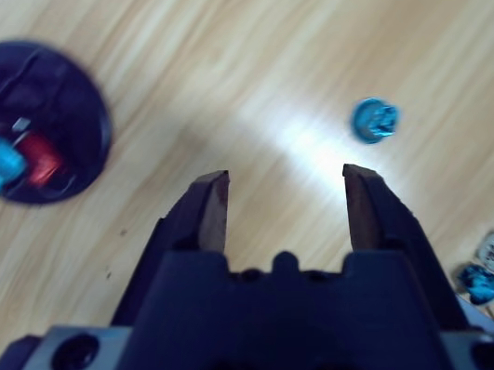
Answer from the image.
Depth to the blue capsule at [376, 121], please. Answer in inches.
About 8 inches.
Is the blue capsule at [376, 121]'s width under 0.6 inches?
No.
